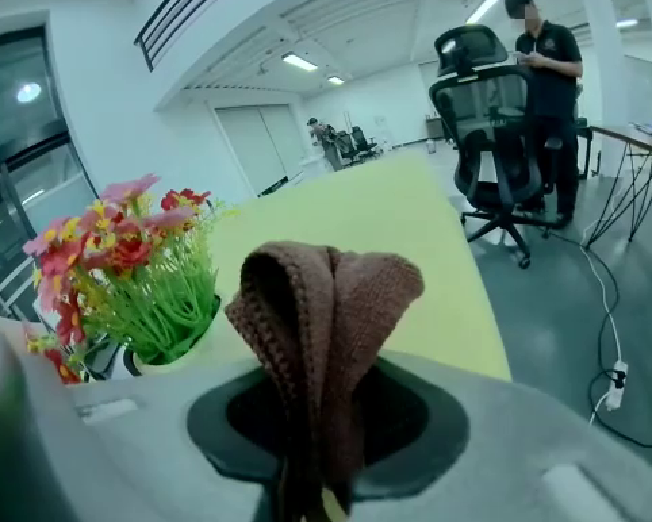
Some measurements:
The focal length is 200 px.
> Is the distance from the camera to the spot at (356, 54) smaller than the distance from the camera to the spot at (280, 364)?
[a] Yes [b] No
b
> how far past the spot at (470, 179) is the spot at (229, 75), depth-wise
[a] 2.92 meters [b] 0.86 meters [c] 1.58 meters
c
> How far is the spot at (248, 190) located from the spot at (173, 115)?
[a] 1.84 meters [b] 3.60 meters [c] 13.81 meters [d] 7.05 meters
a
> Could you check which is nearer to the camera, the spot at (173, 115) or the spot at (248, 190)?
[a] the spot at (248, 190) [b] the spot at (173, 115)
b
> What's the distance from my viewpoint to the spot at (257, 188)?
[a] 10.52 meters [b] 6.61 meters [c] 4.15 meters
c
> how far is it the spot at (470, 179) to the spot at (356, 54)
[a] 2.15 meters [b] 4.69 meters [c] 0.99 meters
b
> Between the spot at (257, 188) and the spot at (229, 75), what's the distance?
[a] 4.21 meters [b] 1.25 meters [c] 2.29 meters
c
